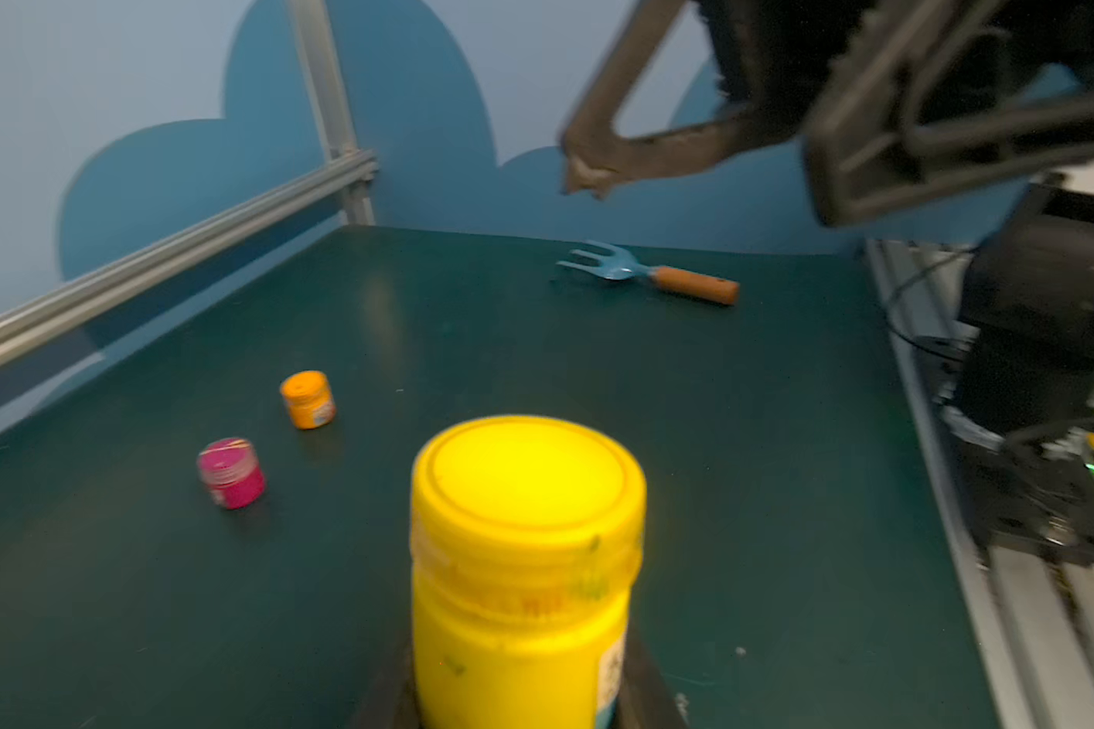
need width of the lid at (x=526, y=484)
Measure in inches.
1in
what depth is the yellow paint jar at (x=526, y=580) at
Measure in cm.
6cm
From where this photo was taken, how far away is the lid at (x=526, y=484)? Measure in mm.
67mm
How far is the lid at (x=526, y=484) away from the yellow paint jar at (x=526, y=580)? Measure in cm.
1cm
